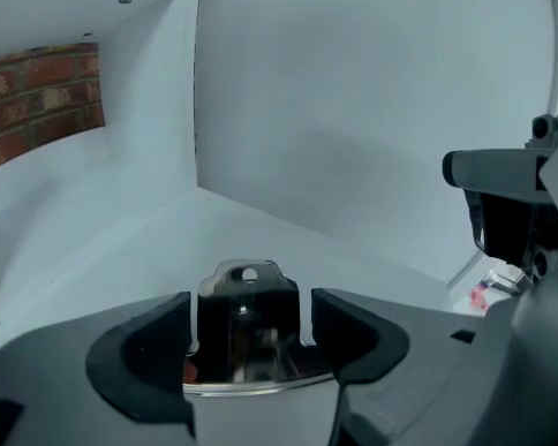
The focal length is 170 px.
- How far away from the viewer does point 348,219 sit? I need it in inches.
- 20.2 inches.
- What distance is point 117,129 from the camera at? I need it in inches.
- 7.7 inches.
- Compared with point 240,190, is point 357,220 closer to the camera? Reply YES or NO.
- YES.
